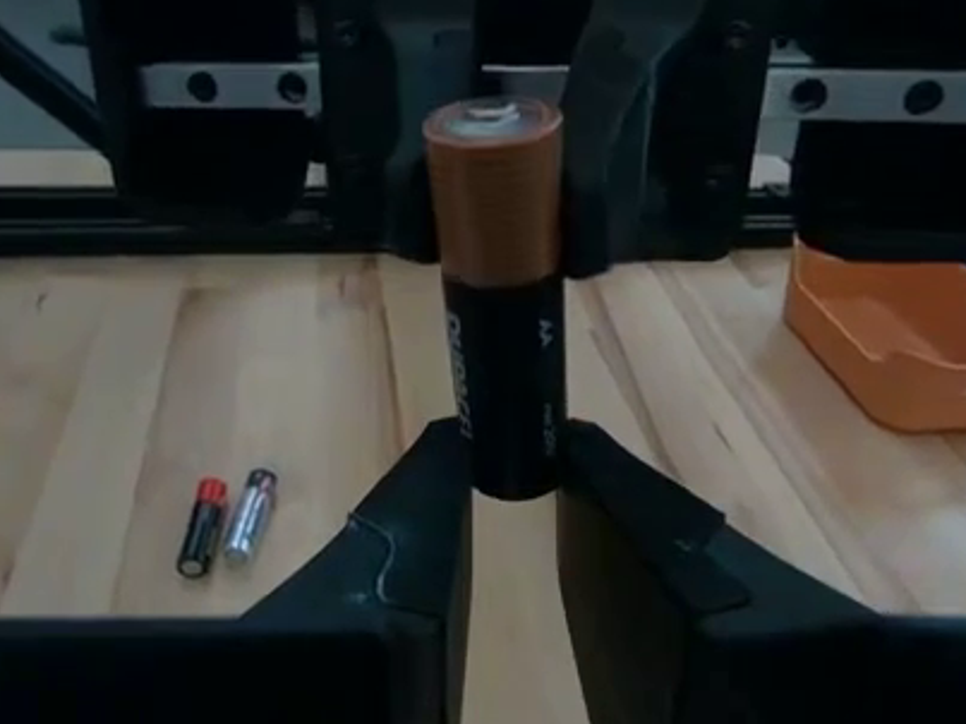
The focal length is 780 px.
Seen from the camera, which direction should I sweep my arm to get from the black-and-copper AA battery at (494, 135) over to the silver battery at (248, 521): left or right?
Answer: Left
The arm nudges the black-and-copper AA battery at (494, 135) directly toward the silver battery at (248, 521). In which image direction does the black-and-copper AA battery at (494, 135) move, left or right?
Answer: Left
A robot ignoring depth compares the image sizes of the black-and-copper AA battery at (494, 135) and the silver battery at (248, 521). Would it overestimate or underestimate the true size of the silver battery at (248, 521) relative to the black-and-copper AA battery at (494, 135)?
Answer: Underestimate
